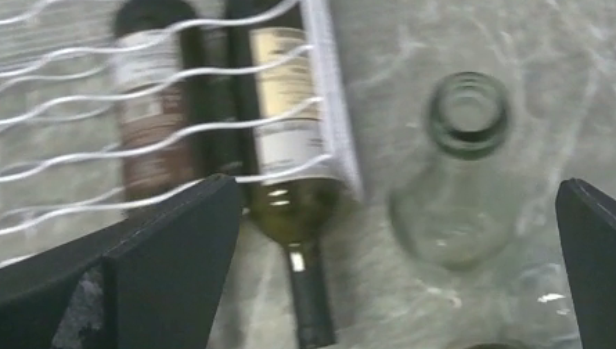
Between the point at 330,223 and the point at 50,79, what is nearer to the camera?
the point at 330,223

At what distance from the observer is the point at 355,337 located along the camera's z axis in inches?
19.08

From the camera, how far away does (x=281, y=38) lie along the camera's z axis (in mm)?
474

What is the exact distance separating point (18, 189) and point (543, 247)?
0.451 metres

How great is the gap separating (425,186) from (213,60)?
0.201 m

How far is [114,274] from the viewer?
99 millimetres

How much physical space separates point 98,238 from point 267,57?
373 mm

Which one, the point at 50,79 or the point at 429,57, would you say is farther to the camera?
the point at 50,79

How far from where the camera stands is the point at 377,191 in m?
0.511

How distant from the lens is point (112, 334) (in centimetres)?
10.0

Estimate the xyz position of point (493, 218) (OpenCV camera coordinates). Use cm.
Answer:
(15.3, 3.6, 48.3)

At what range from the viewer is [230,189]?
15.2 cm

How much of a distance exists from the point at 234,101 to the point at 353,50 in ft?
0.430

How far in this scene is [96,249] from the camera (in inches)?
4.07

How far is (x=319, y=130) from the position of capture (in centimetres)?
45.3

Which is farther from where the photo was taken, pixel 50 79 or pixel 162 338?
pixel 50 79

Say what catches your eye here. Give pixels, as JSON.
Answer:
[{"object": "clear bottle", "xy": [460, 177]}]

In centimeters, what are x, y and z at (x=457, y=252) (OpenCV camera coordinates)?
(12.2, 6.3, 48.2)
